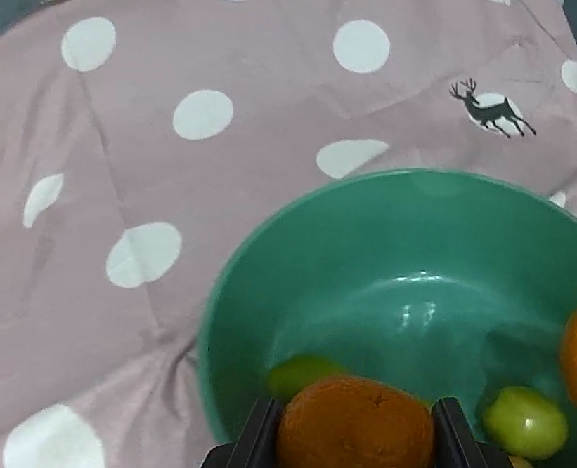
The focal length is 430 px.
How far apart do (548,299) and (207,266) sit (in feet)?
0.768

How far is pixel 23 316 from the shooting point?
307mm

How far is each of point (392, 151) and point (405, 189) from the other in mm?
142

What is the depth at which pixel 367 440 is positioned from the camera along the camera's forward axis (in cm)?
8.9

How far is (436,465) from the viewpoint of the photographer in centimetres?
9.4

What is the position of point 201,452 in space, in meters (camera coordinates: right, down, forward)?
(-0.047, 0.106, 0.193)

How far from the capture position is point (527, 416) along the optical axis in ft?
0.537

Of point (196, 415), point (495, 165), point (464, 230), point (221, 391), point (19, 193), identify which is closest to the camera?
point (221, 391)

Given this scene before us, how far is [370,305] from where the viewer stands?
25.5 cm

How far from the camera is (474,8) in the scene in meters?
0.448

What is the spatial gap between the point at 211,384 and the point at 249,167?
0.274 metres

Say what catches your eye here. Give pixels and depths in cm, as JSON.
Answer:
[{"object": "green bowl", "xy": [419, 211], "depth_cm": 24.6}, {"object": "darker orange", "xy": [355, 450], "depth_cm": 8.8}, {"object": "spotted cloth", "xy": [152, 113], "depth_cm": 46.7}]

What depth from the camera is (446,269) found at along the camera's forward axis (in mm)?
257

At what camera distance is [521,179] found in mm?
358

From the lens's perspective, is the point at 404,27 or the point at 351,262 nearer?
the point at 351,262

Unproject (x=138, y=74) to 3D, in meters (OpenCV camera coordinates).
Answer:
(-0.179, -0.190, 0.466)

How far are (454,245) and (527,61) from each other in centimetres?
35.6

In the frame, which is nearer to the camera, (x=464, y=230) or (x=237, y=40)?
(x=464, y=230)
